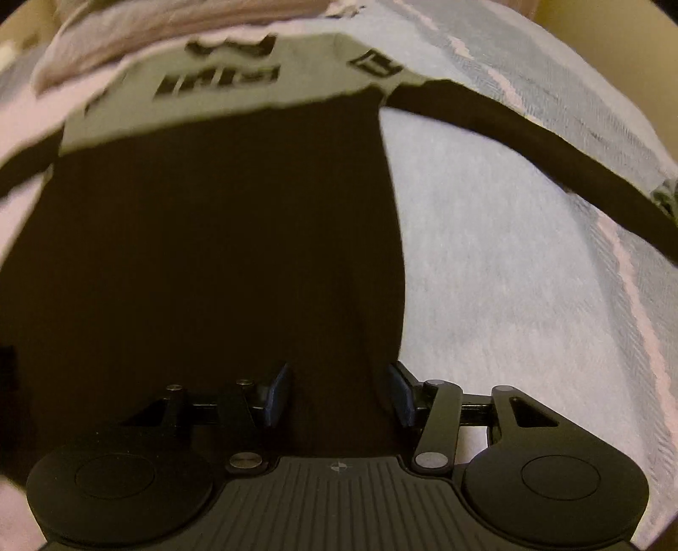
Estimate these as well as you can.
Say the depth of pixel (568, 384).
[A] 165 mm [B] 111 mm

[A]

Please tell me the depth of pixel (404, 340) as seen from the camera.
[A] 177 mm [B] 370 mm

[A]

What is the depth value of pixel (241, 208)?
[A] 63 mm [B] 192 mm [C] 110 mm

[B]

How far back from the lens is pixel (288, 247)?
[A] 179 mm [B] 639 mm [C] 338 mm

[A]

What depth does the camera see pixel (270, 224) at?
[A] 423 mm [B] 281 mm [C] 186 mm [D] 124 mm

[C]

